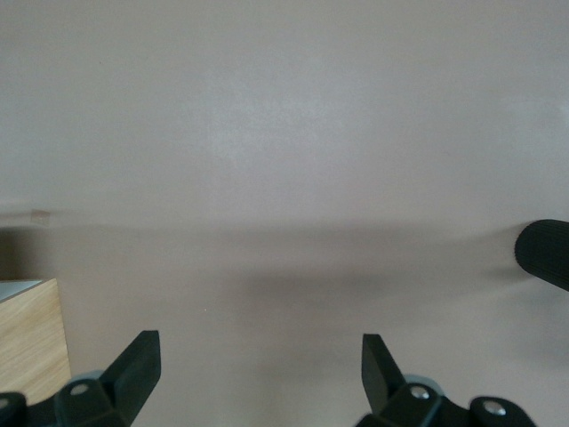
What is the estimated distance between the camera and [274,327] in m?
0.572

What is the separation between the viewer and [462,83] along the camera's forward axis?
20.27 inches

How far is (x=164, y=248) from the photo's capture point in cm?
55.2

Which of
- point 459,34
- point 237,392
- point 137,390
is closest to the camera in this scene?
point 137,390

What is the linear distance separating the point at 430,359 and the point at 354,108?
17.13 inches

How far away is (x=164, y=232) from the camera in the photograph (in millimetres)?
549

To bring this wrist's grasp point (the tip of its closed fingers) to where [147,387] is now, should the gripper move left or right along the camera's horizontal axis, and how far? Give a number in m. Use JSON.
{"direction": "left", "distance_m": 0.045}

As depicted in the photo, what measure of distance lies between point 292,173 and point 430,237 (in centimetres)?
24.4

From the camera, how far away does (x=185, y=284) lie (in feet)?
1.840

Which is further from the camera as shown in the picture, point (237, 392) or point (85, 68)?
point (237, 392)

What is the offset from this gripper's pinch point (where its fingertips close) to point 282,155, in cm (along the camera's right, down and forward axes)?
(0.4, -15.2, 36.7)

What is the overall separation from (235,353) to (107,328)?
0.218m

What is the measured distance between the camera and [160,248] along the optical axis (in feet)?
1.811

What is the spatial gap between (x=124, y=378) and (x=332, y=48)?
1.673 ft

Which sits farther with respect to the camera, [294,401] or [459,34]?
[294,401]

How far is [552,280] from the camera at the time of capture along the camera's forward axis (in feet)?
1.589

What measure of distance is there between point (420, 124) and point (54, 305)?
2.116 feet

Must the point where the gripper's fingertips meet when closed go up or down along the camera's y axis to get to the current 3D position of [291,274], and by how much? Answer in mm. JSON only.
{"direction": "down", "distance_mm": 37}

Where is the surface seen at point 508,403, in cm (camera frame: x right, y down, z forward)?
(6.4, 5.4, 9.8)

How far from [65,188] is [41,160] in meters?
0.055

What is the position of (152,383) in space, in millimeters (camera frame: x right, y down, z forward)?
(-58, 73, 148)

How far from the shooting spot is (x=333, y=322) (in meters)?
0.571

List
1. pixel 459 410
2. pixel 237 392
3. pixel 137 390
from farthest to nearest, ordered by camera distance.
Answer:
pixel 237 392 > pixel 137 390 > pixel 459 410

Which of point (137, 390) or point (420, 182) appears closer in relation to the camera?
point (137, 390)

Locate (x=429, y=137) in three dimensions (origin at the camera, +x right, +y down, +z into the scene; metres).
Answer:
(0.220, -0.119, 0.527)

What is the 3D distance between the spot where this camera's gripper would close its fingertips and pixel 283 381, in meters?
0.479

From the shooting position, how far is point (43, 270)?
1.828 feet
